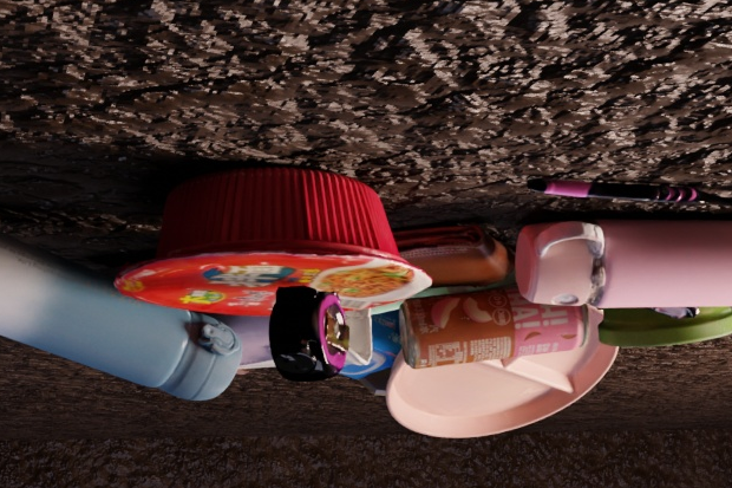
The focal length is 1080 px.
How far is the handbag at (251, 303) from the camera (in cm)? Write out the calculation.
Endpoints: (117, 277), (373, 353)
Actual span ≈ 21.4 cm
Span in pixels = sqrt((373 - 117)^2 + (353 - 277)^2) = 267 px
Distance = focal length * actual span / span in pixels = 1080 * 21.4 / 267 = 86.6 cm
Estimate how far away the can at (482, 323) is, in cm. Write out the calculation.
Endpoints: (401, 333), (586, 314)
Actual span ≈ 15.1 cm
Span in pixels = sqrt((586 - 401)^2 + (333 - 314)^2) = 186 px
Distance = focal length * actual span / span in pixels = 1080 * 15.1 / 186 = 87.7 cm
